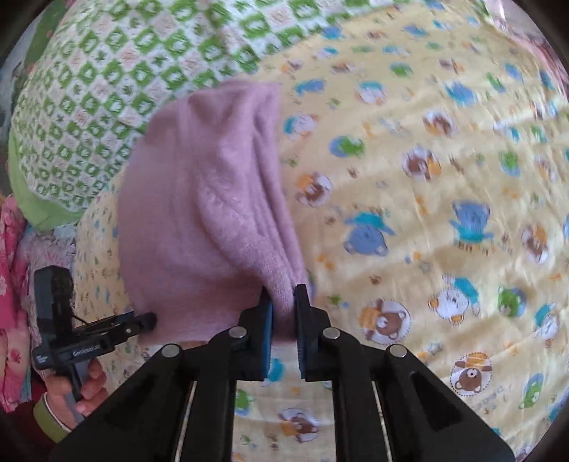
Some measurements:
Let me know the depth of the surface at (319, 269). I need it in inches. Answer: Estimated at 6.0 inches.
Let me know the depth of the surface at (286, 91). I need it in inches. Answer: Estimated at 8.3 inches.
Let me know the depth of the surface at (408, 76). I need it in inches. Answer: Estimated at 5.8 inches.
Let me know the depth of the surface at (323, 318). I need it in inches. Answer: Estimated at 3.5 inches.
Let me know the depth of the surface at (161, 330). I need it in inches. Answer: Estimated at 6.8 inches.
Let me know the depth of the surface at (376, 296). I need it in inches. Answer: Estimated at 5.0 inches.
